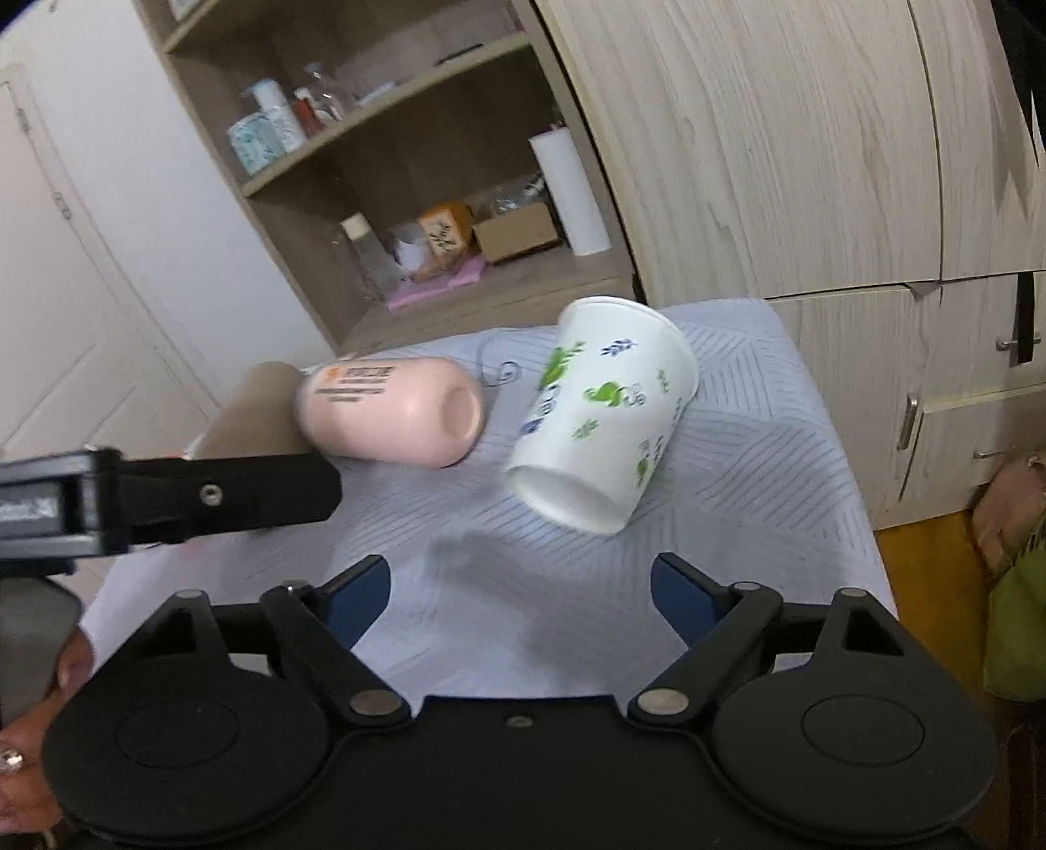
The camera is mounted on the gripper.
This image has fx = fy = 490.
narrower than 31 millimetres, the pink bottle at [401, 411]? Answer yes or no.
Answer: no
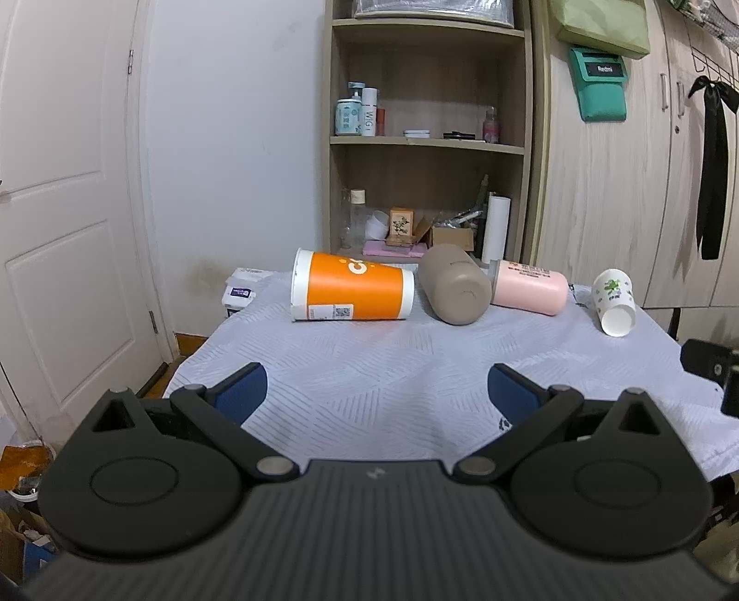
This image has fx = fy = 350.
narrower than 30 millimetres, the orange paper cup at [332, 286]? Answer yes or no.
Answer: no
